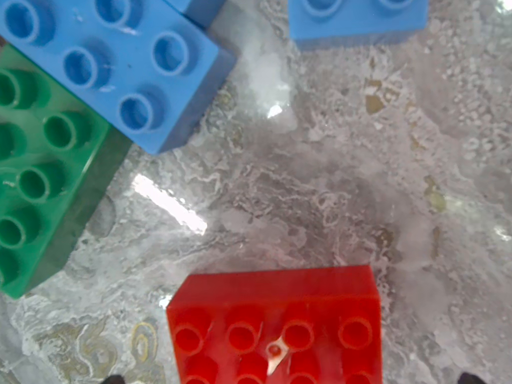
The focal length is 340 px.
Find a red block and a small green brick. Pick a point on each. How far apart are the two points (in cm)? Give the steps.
Red block: at (292, 325), depth ≈ 9.7 cm
Small green brick: at (41, 157), depth ≈ 9.3 cm
Offset in the image plane ≈ 8.2 cm
Depth offset = 9.7 - 9.3 = 0.4 cm
Total distance = sqrt(offset in the image plane^2 + depth offset^2) = sqrt(8.2^2 + 0.4^2) = 8.2 cm
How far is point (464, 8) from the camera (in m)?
0.092
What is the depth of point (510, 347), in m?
0.117
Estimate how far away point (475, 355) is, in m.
0.119
